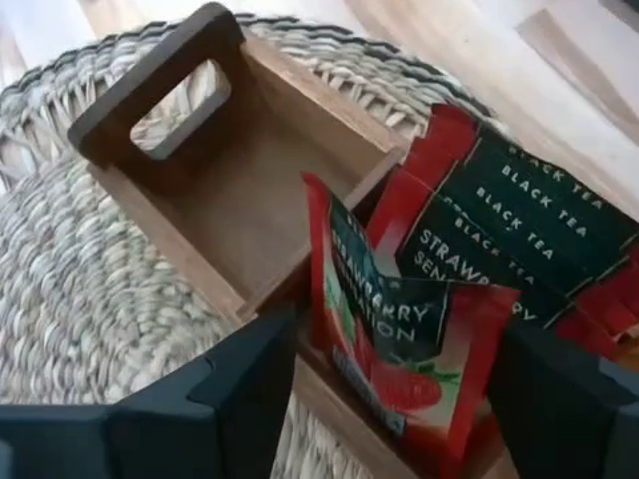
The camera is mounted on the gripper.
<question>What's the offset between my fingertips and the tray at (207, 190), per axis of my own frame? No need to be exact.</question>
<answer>Left by 0.07 m; up by 0.01 m; forward by 0.09 m</answer>
